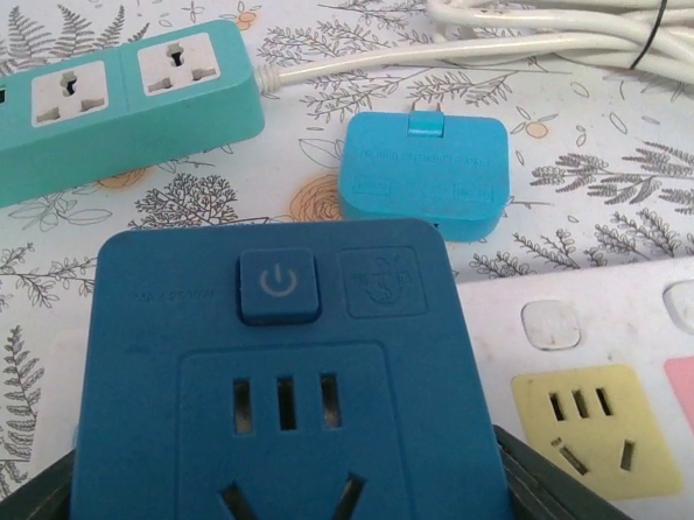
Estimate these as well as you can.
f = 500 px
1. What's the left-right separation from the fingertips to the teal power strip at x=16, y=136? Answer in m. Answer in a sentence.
For the fingers to line up with the teal power strip at x=16, y=136, the hand should shift 0.120 meters left.
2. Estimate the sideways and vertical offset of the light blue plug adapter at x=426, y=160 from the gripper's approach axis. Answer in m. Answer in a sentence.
To center the light blue plug adapter at x=426, y=160 on the tool axis, the gripper moves 0.049 meters right and 0.031 meters up.
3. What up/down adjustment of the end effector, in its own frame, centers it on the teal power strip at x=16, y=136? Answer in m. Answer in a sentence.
The gripper's vertical error to the teal power strip at x=16, y=136, expressed in its own frame, is 0.038 meters up.
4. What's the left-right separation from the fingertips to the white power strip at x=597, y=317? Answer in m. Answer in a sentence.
For the fingers to line up with the white power strip at x=597, y=317, the hand should shift 0.087 meters right.
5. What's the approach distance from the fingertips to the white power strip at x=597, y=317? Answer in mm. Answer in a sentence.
To be level with the white power strip at x=597, y=317, the gripper must still advance 59 millimeters.
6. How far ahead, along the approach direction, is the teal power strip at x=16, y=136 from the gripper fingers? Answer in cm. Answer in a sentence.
Measured along the approach axis, the fingertips are short of the teal power strip at x=16, y=136 by 14.0 centimeters.
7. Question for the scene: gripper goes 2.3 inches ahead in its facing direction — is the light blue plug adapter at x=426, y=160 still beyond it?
yes
